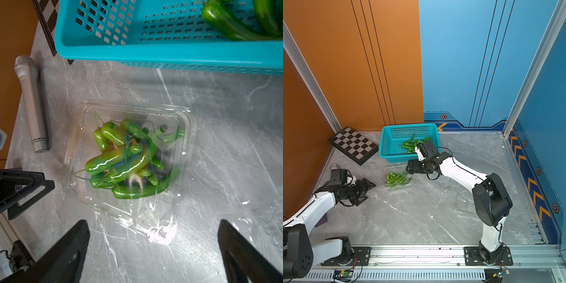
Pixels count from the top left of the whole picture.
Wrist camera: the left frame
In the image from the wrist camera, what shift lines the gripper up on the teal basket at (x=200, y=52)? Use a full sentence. Centering the claw on the teal basket at (x=200, y=52) means moving it 0.032 metres right and 0.088 metres up.
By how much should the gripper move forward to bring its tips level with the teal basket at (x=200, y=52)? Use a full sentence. Counting only the direction the gripper points, the teal basket at (x=200, y=52) is ahead of the jaw tips by 0.059 metres.
